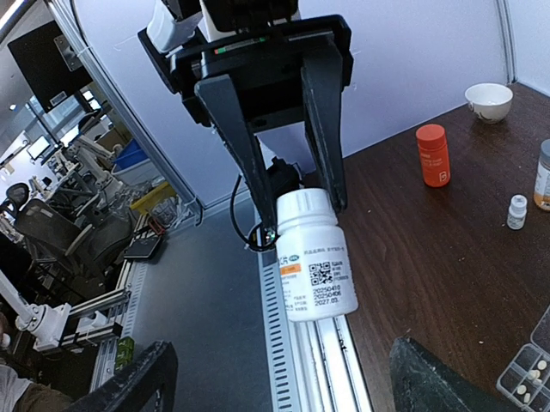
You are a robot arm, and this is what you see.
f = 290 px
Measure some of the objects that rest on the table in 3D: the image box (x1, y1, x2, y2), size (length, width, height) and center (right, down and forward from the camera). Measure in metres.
small white vial: [507, 195, 528, 230], [0.032, 0.024, 0.051], [0.366, 0.014, 0.335] m

